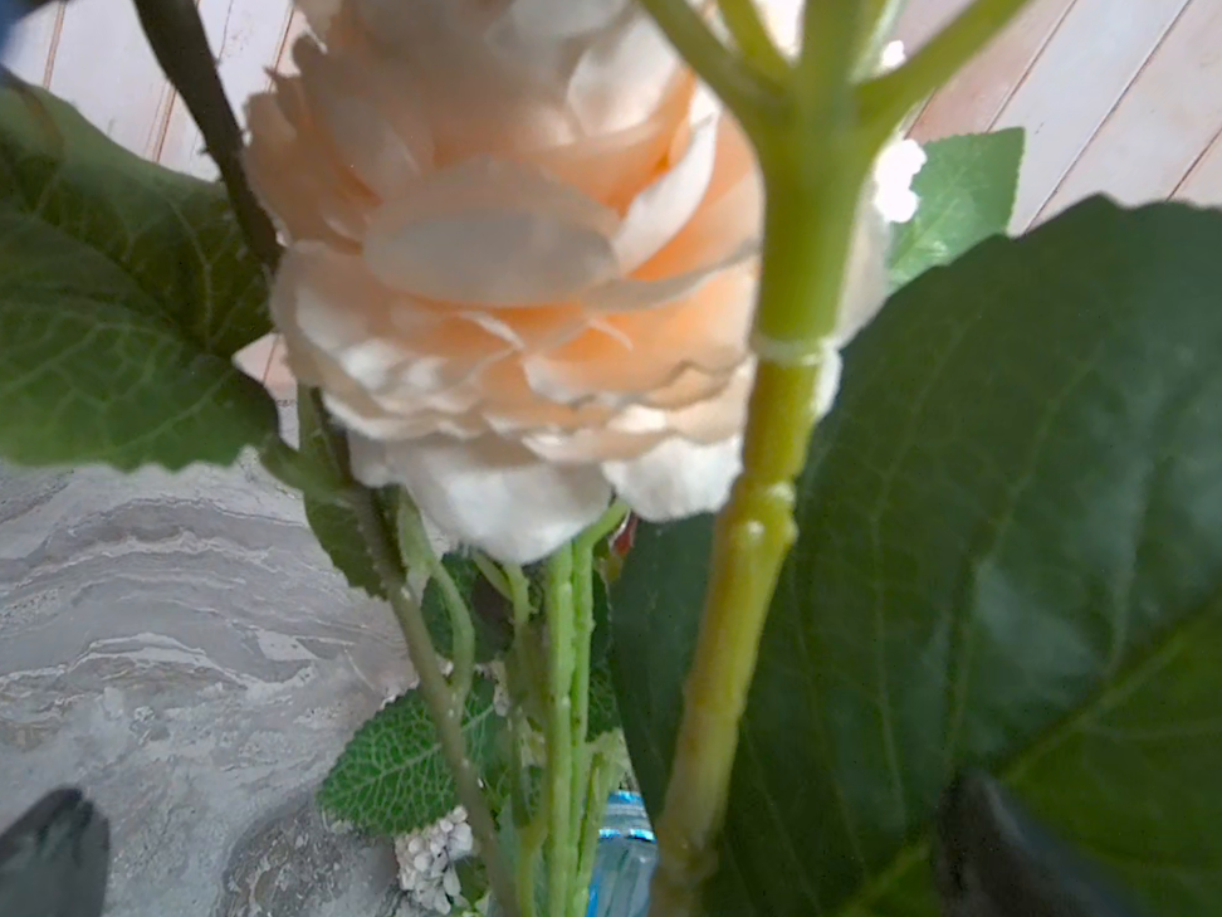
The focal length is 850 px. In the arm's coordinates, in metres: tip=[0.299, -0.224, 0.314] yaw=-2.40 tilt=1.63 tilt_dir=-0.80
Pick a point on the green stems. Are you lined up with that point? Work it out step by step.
Green stems: at (746, 554)
Spot straight below the gripper: (506, 829)
Gap right in the picture ≈ 0.007 m
Gap up in the picture ≈ 0.000 m
Picture right, in the arm's axes = (cos(yaw), sin(yaw)) = (cos(-2.40), sin(-2.40)) = (-0.737, -0.675)
Picture up, in the arm's axes = (-sin(yaw), cos(yaw)) = (0.675, -0.737)
Move = gap right * picture right + gap up * picture up = 0.007 * (-0.737, -0.675) + 0.000 * (0.675, -0.737) = (-0.005, -0.005) m
New position = tip + move = (0.299, -0.224) + (-0.005, -0.005) = (0.294, -0.229) m
Distance to move = sqrt((-0.005)^2 + (-0.005)^2) = 0.007 m
Lined up (within 0.02 m)? 0.007 < 0.02, so yes
